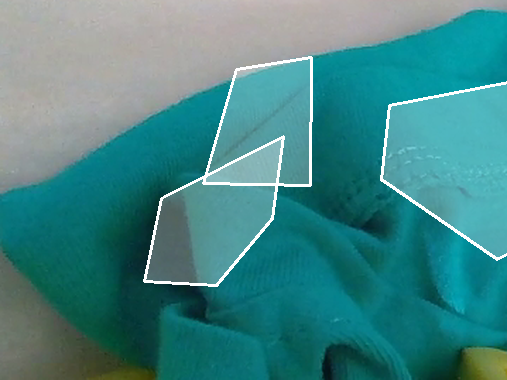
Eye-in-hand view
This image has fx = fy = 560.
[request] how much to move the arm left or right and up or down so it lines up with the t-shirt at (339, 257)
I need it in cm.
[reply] 0.0 to the right, 2.8 up
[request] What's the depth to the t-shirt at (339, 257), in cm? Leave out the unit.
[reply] 7.6
